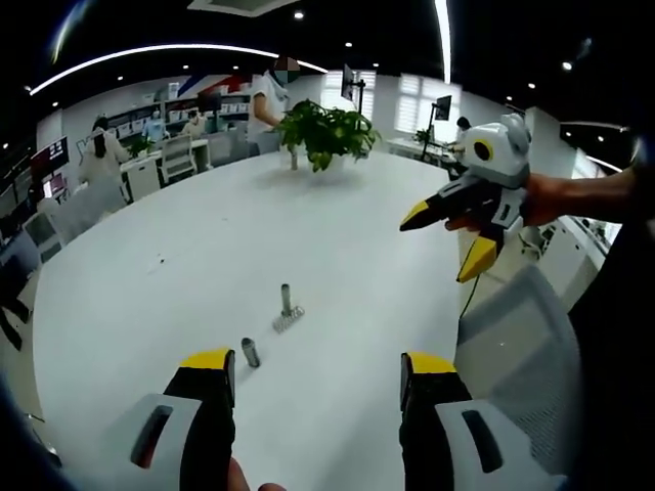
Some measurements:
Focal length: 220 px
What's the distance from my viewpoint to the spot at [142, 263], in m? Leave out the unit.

0.38

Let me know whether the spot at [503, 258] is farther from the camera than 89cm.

yes

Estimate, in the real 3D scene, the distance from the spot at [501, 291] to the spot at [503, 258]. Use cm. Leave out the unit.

257

